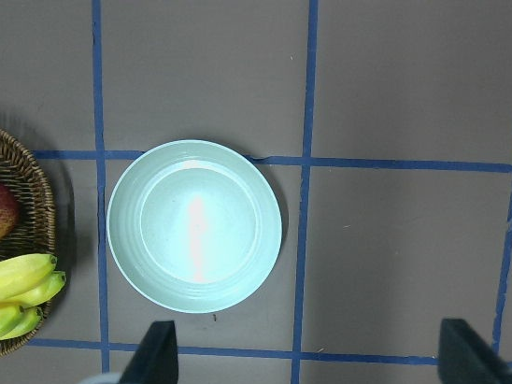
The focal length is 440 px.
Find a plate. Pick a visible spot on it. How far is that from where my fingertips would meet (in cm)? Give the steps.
Where the fingertips would meet: pixel (307, 328), depth ≈ 15.9 cm
Plate: pixel (194, 226), depth ≈ 51.2 cm
Ahead = object depth - fingertip depth = 51.2 - 15.9 = 35.3 cm
Right of the fingertips ≈ -10.6 cm
Down from the fingertips ≈ -3.4 cm
Straight-line distance = √(ahead² + right² + down²) = √(35.3² + (-10.6)² + (-3.4)²) = 37.0 cm
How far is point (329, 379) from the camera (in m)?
0.544
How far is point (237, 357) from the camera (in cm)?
54.3
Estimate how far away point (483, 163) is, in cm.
49.5
